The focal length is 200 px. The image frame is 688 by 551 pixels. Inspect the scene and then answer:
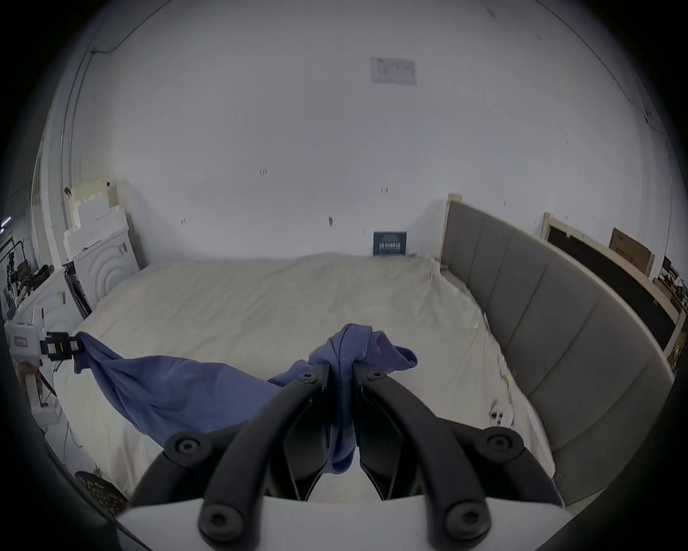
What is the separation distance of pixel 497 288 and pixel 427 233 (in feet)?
1.970

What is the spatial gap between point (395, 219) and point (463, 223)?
0.365m

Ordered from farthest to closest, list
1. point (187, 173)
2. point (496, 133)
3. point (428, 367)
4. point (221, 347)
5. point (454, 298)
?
1. point (187, 173)
2. point (496, 133)
3. point (454, 298)
4. point (221, 347)
5. point (428, 367)

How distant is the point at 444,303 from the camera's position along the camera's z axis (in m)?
0.634

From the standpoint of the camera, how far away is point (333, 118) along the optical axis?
777mm

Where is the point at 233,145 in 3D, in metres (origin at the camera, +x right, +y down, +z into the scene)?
(-0.592, -0.697, 0.832)

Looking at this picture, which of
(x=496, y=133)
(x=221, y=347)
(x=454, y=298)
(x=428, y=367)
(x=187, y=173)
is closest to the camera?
(x=428, y=367)

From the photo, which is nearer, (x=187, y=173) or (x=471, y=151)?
(x=471, y=151)

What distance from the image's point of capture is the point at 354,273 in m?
0.864

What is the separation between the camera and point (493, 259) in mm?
522

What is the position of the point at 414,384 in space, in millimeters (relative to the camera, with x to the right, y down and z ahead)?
(159, 243, 400)

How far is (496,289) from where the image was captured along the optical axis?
0.499m

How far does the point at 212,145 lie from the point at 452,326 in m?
1.396

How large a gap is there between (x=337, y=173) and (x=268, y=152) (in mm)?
372

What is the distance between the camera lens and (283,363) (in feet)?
1.545

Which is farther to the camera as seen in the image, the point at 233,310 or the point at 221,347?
the point at 233,310

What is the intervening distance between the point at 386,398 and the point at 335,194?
3.297 feet

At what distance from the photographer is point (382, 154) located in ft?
2.802

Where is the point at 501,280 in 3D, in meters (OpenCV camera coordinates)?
(0.456, 0.012, 0.475)

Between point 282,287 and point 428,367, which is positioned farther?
point 282,287

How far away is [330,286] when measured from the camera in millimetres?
786

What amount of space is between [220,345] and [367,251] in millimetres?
841

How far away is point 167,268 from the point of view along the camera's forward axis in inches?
39.49
